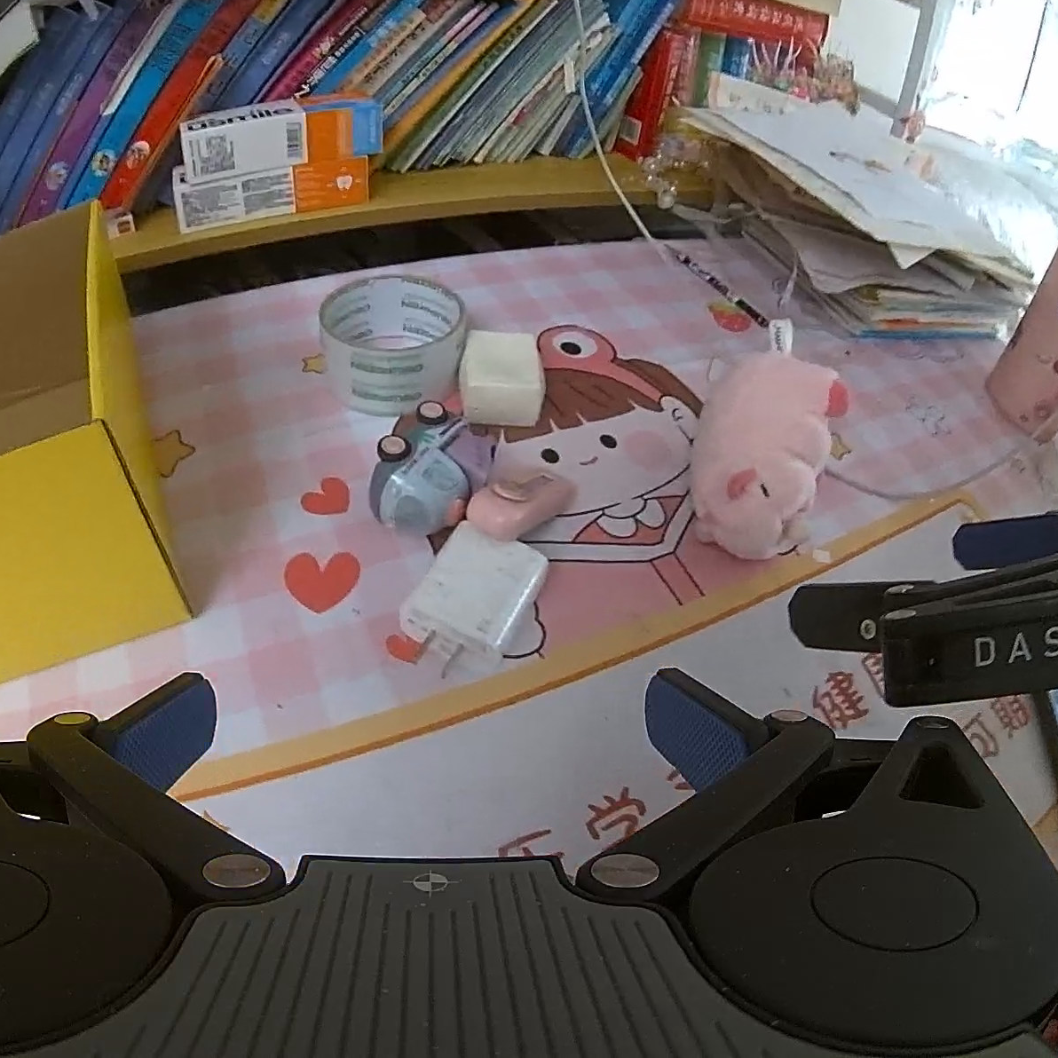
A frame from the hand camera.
1. With a single light equally far from each, which of the white block seen at column 502, row 375 or the tape roll would shade a bigger patch of the surface behind it?
the tape roll
2. If the arm's fingers were set just wide enough for the white block seen at column 502, row 375, would they be too narrow for the tape roll?
yes
